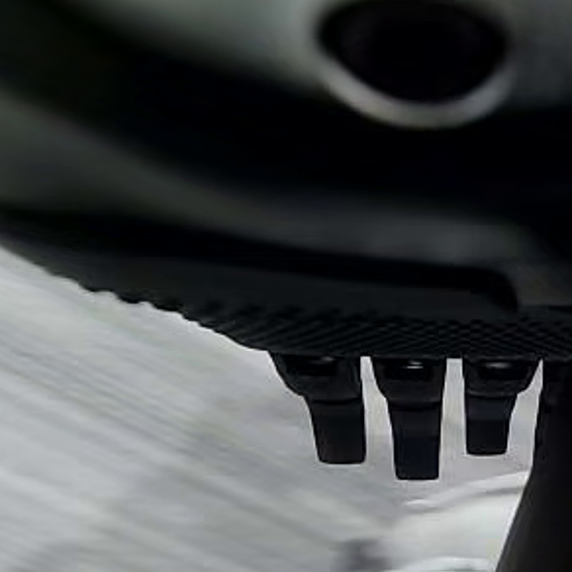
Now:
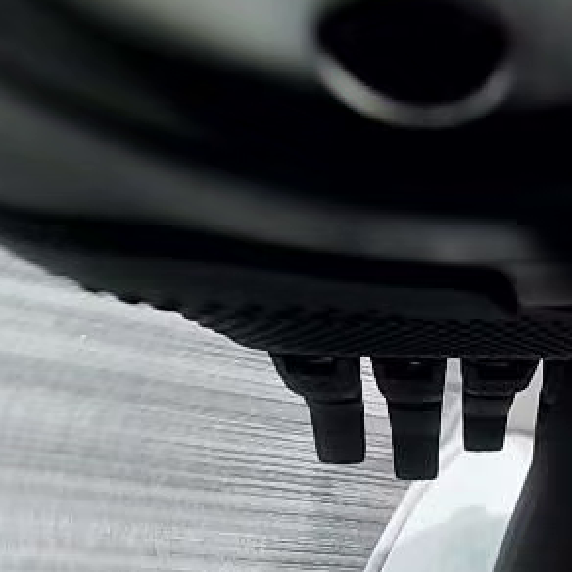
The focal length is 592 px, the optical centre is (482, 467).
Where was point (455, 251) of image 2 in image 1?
on the gripper
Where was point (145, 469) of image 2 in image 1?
[112, 403]
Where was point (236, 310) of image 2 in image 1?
on the gripper
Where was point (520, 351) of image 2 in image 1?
on the gripper
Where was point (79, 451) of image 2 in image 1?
[49, 360]
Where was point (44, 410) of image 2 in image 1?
[28, 304]
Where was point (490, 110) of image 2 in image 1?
on the gripper
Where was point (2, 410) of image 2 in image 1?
out of view
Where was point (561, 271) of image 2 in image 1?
on the gripper
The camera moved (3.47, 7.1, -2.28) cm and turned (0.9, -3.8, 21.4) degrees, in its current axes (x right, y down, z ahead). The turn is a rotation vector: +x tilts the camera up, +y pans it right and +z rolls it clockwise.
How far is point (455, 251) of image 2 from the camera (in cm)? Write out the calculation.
In image 1: it moves with the camera, so can't triangulate
Depth ≈ 5.8 cm
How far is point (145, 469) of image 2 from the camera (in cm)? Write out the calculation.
In image 1: (112, 403)
Lens distortion: small
With the camera's turn undone = (112, 403) rotated by (-0.9, 3.8, -21.4) degrees = (167, 541)
Disparity in y = 541 - 469 = 72 px
Pixels from centre = 541 - 467 = 74 px
Depth = (focal length * move down - pixels from centre * move ahead) / disparity = (592 * 7.1 - 74 * (-2.28)) / 72 = (4203.2 - (-168.72)) / 72 = 4371.92 / 72 = 60.7 cm
